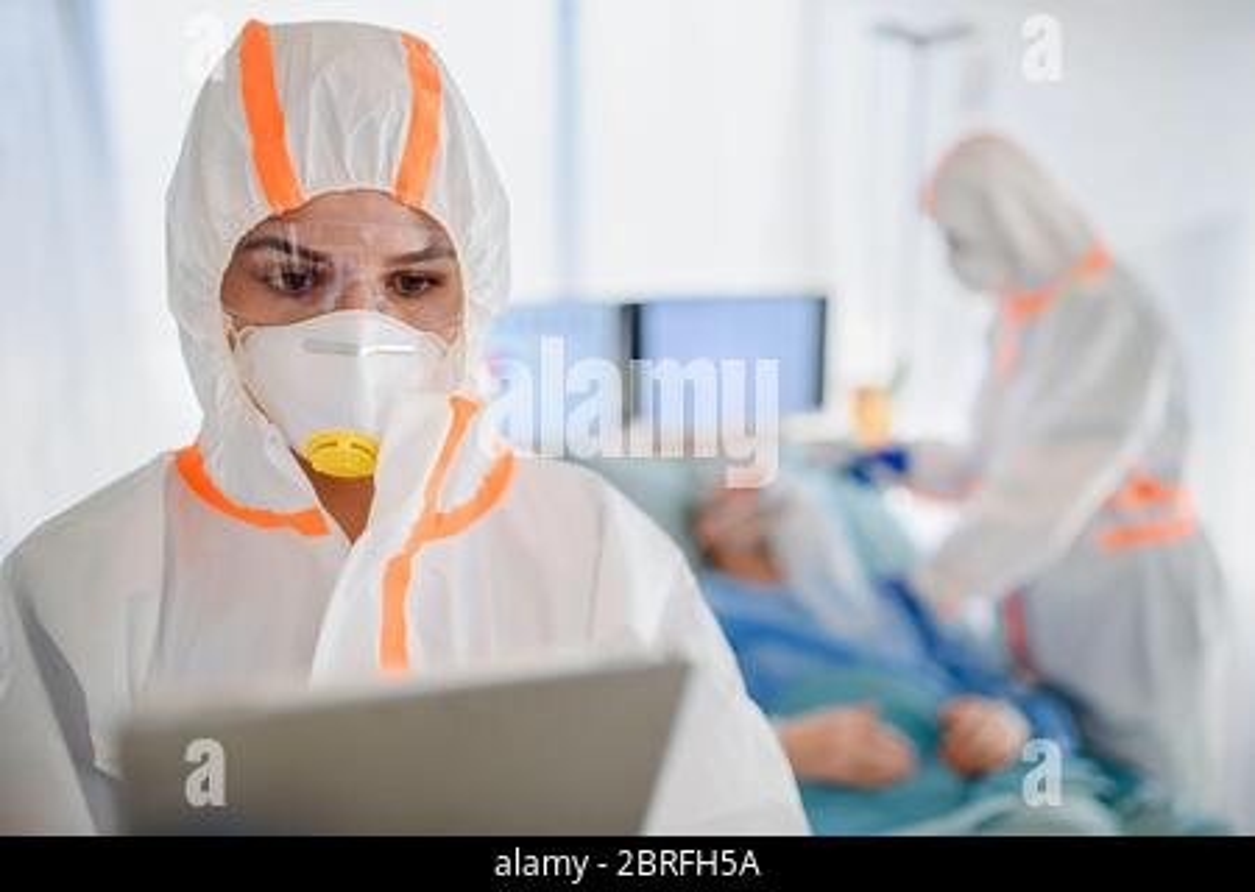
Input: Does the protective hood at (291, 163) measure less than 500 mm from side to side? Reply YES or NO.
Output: YES
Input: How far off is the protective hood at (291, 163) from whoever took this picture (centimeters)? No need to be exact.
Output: 120 cm
